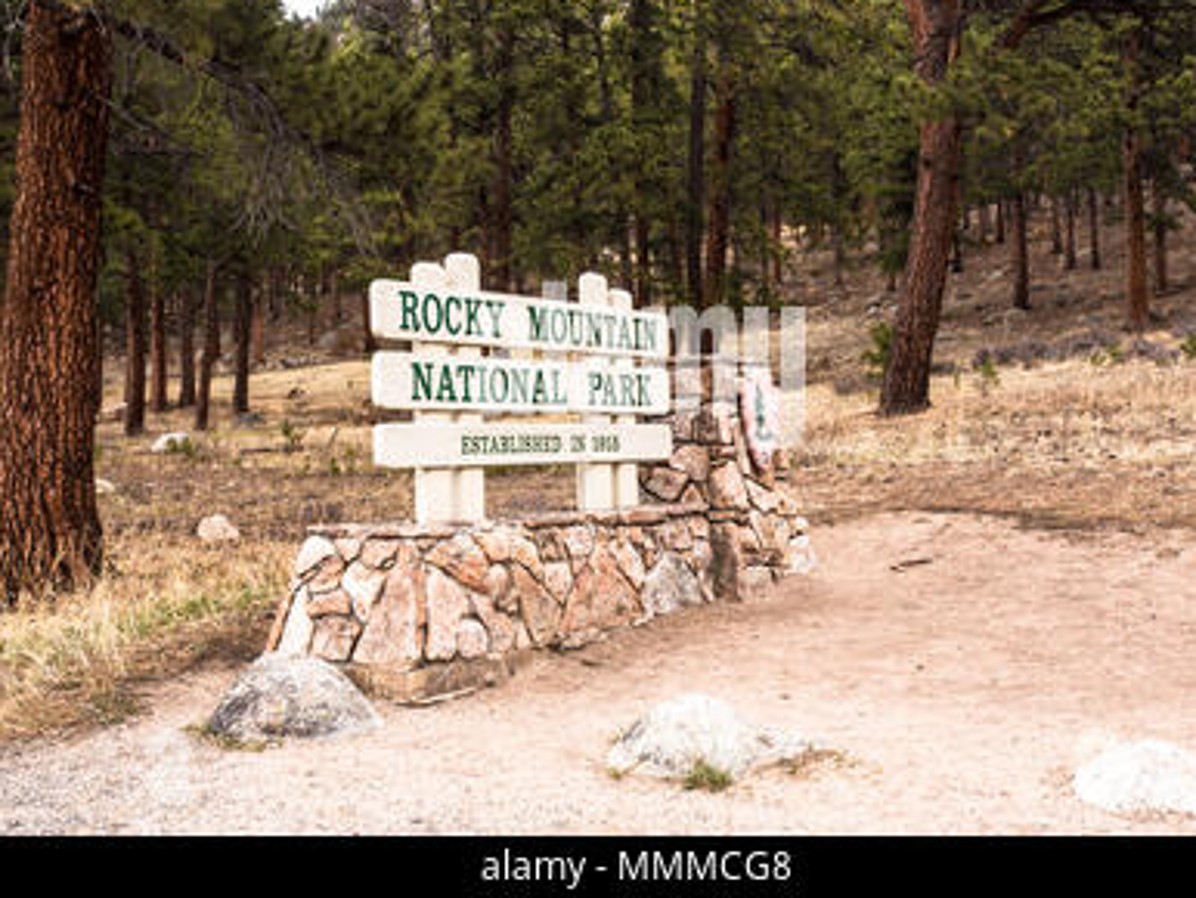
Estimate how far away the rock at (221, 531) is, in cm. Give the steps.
Opposite edges: (195, 531), (240, 531)
True size ≈ 40.8 cm
Size in the image = 240 - 195 = 45 px
Focal length ≈ 1190 px
Distance from the camera = focal length * true size / size in the image = 1190 * 40.8 / 45 = 1078.9 cm
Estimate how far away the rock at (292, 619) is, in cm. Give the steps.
Opposite edges: (300, 590), (286, 653)
True size ≈ 35.0 cm
Size in the image = sqrt((300 - 286)^2 + (653 - 590)^2) = 65 px
Distance from the camera = focal length * true size / size in the image = 1190 * 35.0 / 65 = 640.8 cm
